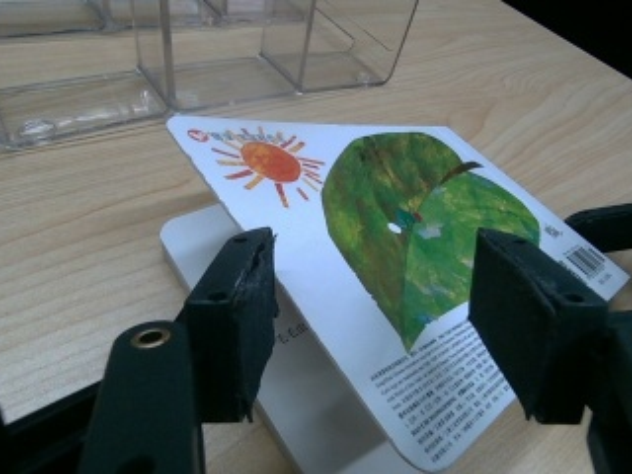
### need distance point (465, 66) to the white slab at pixel (200, 241)
In centimeters, please.
approx. 29.2cm

### need distance point (113, 318) to point (571, 220)
In centimeters, please.
approx. 21.6cm

### need distance point (190, 64) to point (378, 76)
In centimeters, please.
approx. 12.9cm

